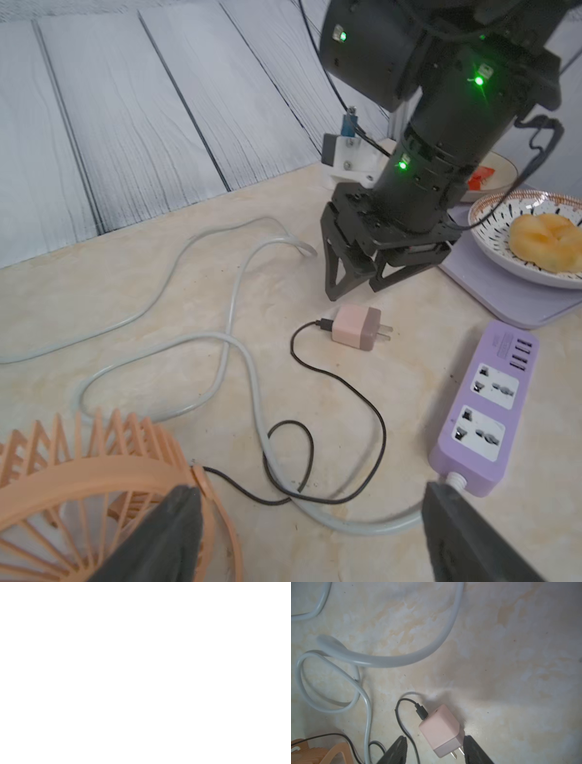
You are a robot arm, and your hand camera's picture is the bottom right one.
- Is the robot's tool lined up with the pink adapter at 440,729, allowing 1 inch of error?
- Yes.
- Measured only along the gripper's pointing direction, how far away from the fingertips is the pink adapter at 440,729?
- 0.6 inches.
